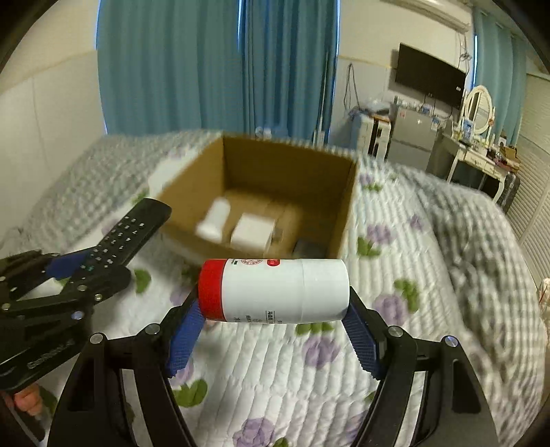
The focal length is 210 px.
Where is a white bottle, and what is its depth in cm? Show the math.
Position in the image: (253, 291)
Endpoints: (273, 259), (273, 323)
Apparent span = 323 − 259 = 64 px
Physical span ≈ 3.2 cm
Depth = focal length × physical span / apparent span = 210 × 3.2 / 64 = 10.5 cm
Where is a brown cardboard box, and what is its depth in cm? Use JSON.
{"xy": [298, 186], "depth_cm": 34.9}
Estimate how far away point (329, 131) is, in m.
1.919
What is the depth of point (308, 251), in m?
0.262
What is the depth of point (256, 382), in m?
0.179
